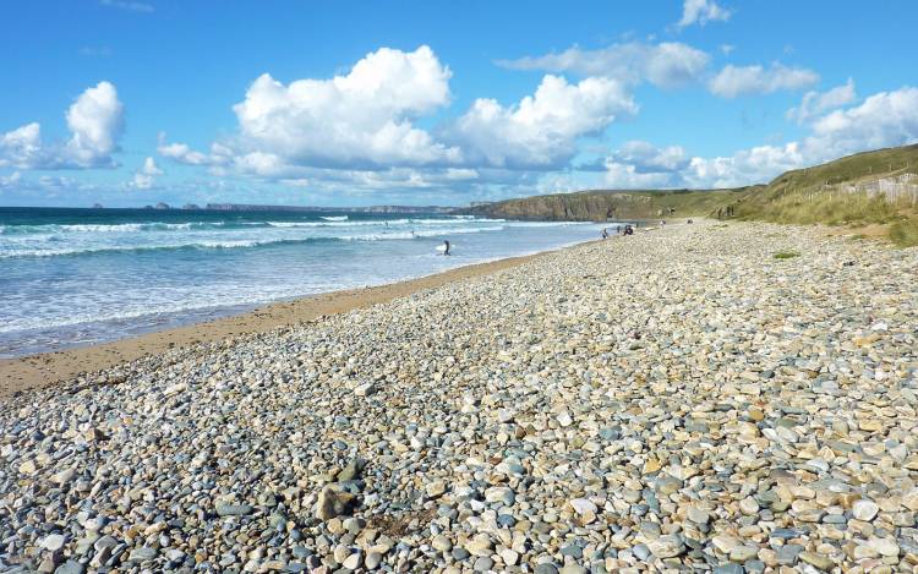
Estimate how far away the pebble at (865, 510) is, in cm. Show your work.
Edges: (851, 510), (879, 510)
Real size ≈ 21.1 cm
Apparent size = 879 - 851 = 28 px
Focal length ≈ 580 px
Depth = focal length · real size / apparent size = 580 · 21.1 / 28 = 437.1 cm
